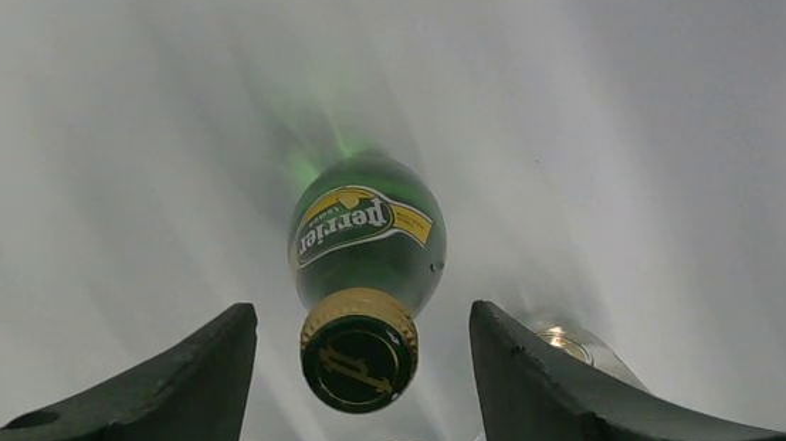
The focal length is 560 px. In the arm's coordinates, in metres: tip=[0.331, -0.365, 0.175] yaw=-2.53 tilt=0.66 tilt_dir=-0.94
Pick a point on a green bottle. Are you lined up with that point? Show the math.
Green bottle: at (368, 227)
Where the gripper would land if it went straight down: (361, 311)
Gap right in the picture ≈ 0.001 m
Gap up in the picture ≈ 0.016 m
Picture right, in the arm's axes = (cos(yaw), sin(yaw)) = (cos(-2.53), sin(-2.53)) = (-0.819, -0.574)
Picture up, in the arm's axes = (-sin(yaw), cos(yaw)) = (0.574, -0.819)
Move = gap right · picture right + gap up · picture up = 0.001 · (-0.819, -0.574) + 0.016 · (0.574, -0.819) = (0.008, -0.014) m
Target = tip + move = (0.331, -0.365) + (0.008, -0.014) = (0.339, -0.379) m
Length of the move = √(0.008² + (-0.014)²) = 0.016 m
Lined up (within 0.02 m)? 0.016 < 0.02, so yes
